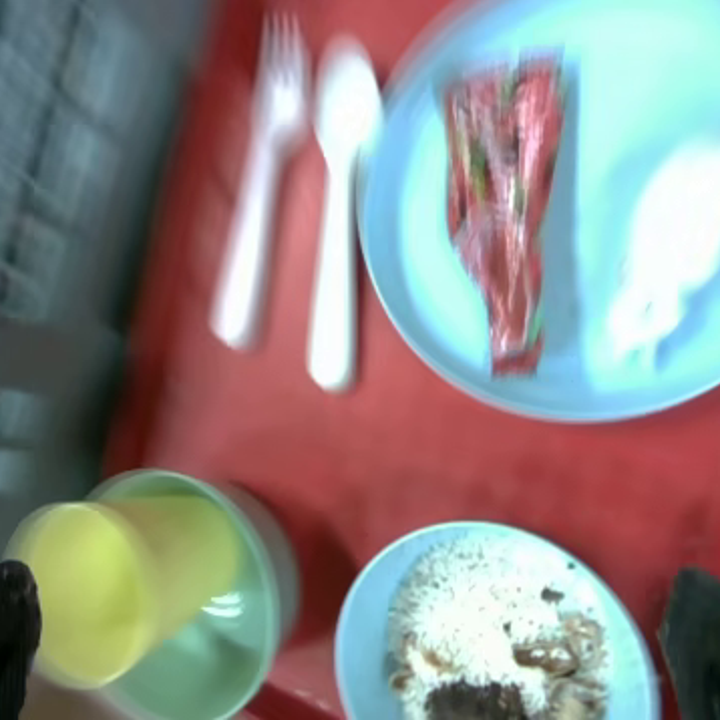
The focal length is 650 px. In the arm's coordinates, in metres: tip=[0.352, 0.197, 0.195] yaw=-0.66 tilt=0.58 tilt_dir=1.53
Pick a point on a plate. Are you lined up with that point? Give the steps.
Plate: pixel (688, 65)
Going straight down, the gripper lands at: (516, 452)
Error right in the image ~ 0.069 m
Error up in the image ~ 0.157 m
Image right, in the arm's axes = (cos(yaw), sin(yaw)) = (cos(-0.66), sin(-0.66)) = (0.790, -0.613)
Image up, in the arm's axes = (-sin(yaw), cos(yaw)) = (0.613, 0.790)
Move = error right * image right + error up * image up = 0.069 * (0.790, -0.613) + 0.157 * (0.613, 0.790) = (0.151, 0.082) m
New position = tip + move = (0.352, 0.197) + (0.151, 0.082) = (0.503, 0.279) m
Length of the move = sqrt(0.151**2 + 0.082**2) = 0.172 m
Lined up (within 0.02 m)? 0.172 >= 0.02, so no
